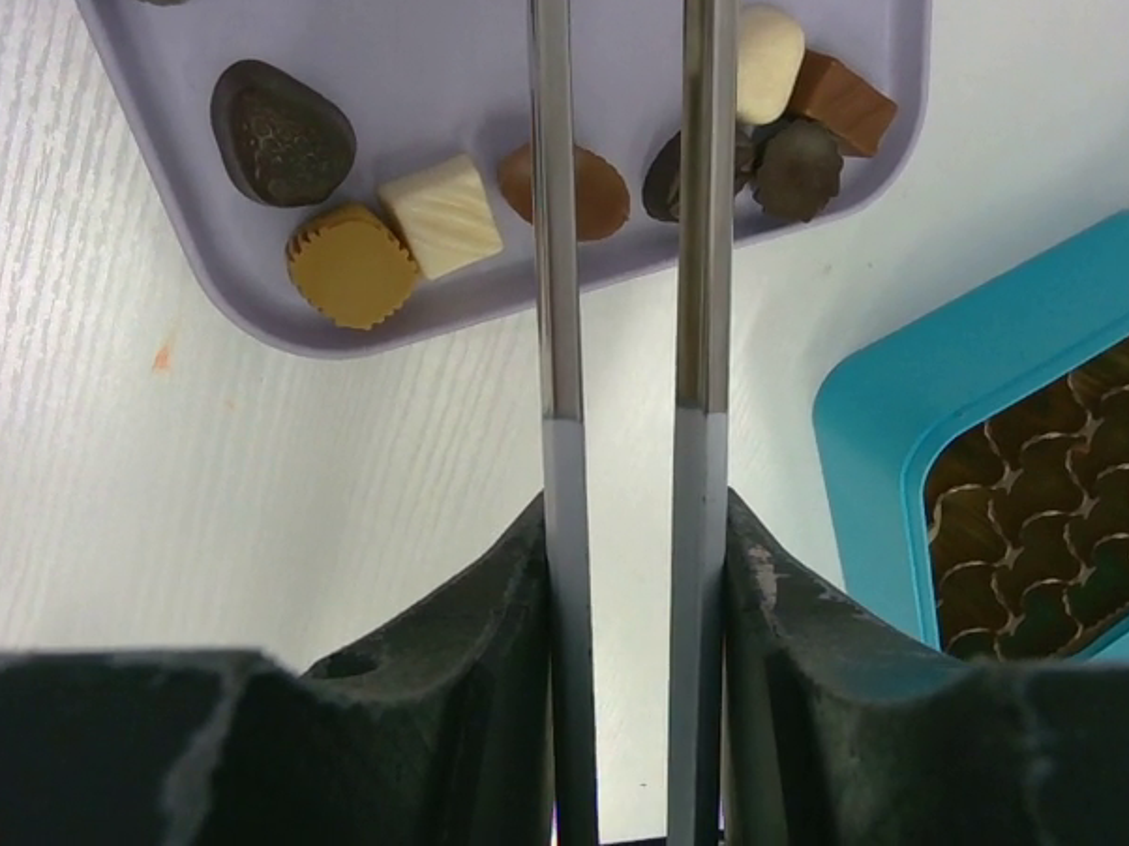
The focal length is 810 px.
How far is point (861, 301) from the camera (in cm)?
30.3
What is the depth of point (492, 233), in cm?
21.4
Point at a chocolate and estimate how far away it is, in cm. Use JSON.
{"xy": [286, 134], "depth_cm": 18.3}
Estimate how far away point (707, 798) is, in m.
0.110
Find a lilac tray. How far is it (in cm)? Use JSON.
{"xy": [389, 21], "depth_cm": 19.6}
